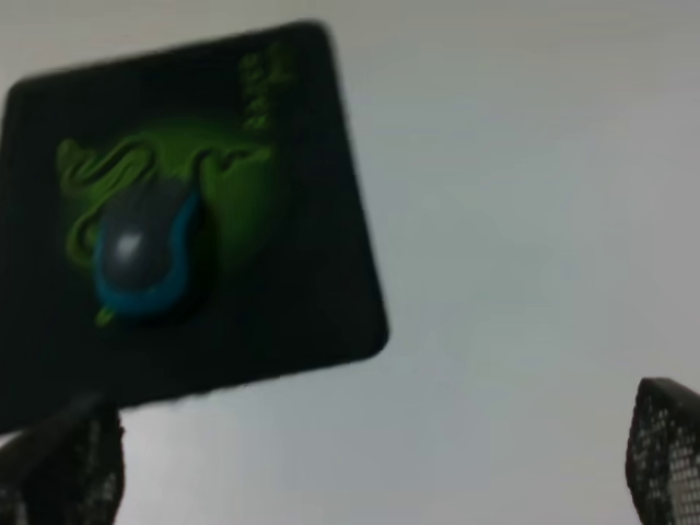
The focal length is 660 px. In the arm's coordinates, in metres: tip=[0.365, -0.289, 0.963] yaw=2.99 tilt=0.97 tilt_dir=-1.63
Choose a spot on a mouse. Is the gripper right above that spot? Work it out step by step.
Mouse: at (142, 263)
Where the gripper would land: below the picture
Error right in the picture ≈ -0.146 m
Error up in the picture ≈ 0.165 m
Picture right, in the arm's axes = (cos(yaw), sin(yaw)) = (cos(2.99), sin(2.99)) = (-0.989, 0.151)
Picture up, in the arm's axes = (-sin(yaw), cos(yaw)) = (-0.151, -0.989)
Move = error right × picture right + error up × picture up = -0.146 × (-0.989, 0.151) + 0.165 × (-0.151, -0.989) = (0.119, -0.185) m
New position = tip + move = (0.365, -0.289) + (0.119, -0.185) = (0.484, -0.474) m
Distance to move = √(0.119² + (-0.185)²) = 0.220 m
Lined up (within 0.02 m)? 0.220 ≥ 0.02, so no
